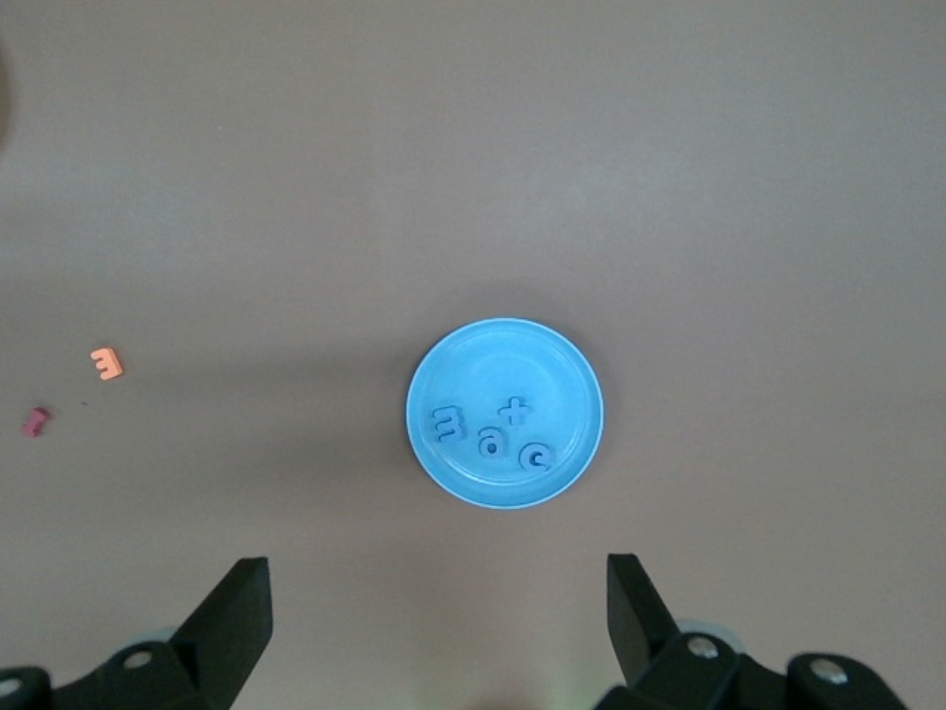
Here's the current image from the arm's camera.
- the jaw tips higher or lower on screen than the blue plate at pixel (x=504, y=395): lower
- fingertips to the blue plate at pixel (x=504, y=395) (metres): 0.428
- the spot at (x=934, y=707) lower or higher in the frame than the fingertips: lower
